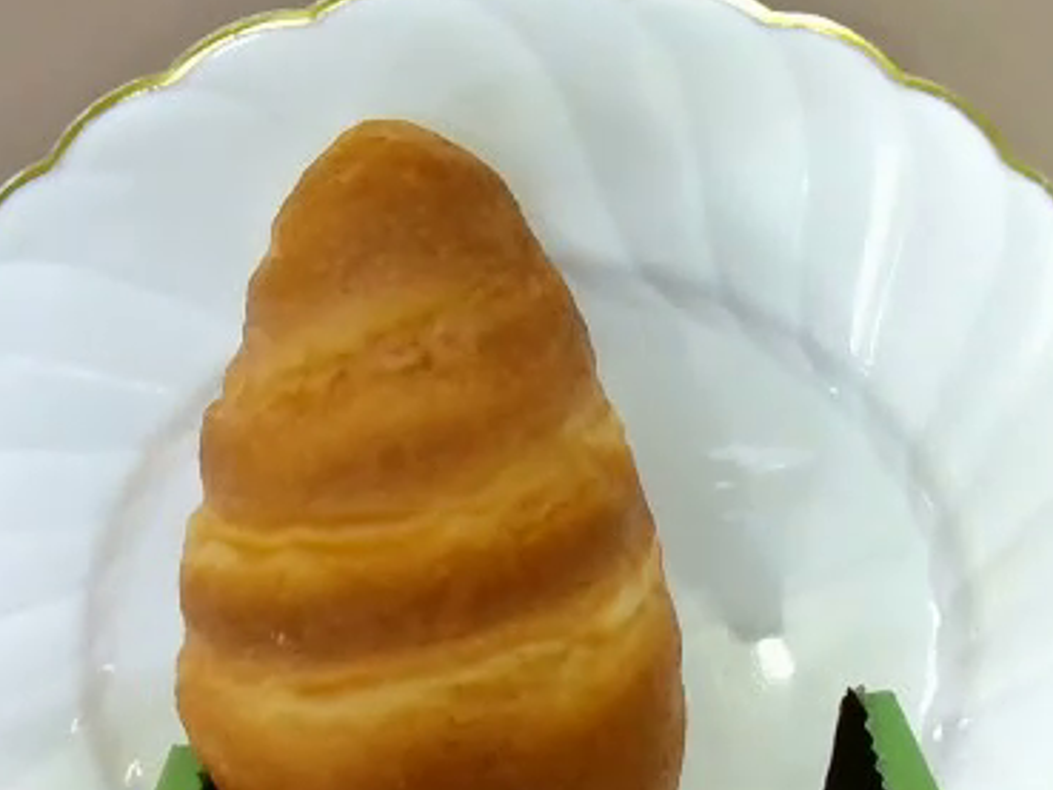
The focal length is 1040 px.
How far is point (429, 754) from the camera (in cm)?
11.0
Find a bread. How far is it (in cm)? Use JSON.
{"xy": [432, 680], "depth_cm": 11.0}
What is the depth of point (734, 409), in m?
0.140
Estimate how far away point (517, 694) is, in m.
0.110
